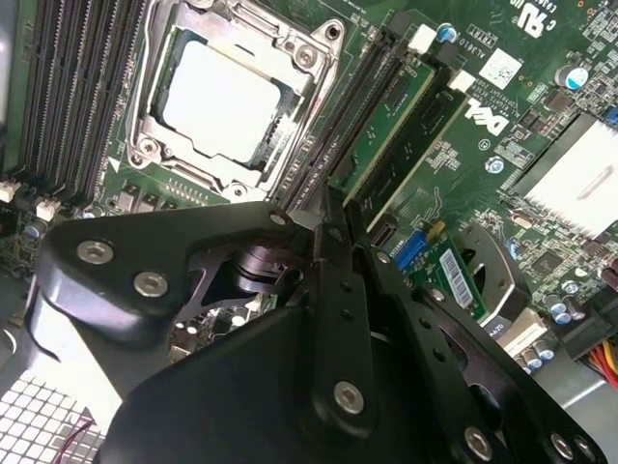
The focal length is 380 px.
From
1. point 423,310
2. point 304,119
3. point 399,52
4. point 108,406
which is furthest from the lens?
point 304,119

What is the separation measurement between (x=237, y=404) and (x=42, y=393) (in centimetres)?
19.2

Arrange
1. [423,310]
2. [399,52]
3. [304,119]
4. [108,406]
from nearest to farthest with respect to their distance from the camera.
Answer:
[108,406], [423,310], [399,52], [304,119]

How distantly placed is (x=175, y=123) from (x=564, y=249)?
202mm

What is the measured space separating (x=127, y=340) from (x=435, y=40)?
0.139 meters

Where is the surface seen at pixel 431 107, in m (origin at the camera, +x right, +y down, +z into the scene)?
(0.050, -0.049, 0.154)

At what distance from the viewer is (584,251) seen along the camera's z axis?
195mm

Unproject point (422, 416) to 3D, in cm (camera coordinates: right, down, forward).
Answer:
(2.2, 3.6, 7.3)

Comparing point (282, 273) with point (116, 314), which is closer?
point (116, 314)

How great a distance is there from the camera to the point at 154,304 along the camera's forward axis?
7.0cm

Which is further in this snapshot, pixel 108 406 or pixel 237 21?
pixel 237 21

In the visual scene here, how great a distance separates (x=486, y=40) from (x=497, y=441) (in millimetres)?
144

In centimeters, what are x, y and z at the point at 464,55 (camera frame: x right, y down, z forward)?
(6.4, -7.0, 15.3)

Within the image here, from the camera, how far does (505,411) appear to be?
0.308 feet

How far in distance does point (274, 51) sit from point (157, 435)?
142 mm

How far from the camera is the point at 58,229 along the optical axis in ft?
0.246

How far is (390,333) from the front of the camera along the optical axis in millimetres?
98

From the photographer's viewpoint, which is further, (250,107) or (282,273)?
(250,107)

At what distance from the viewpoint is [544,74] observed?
0.155m

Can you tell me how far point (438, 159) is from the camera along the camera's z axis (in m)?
0.177

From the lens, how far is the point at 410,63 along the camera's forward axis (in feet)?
0.494

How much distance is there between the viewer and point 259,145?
174 mm

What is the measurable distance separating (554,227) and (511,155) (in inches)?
1.91
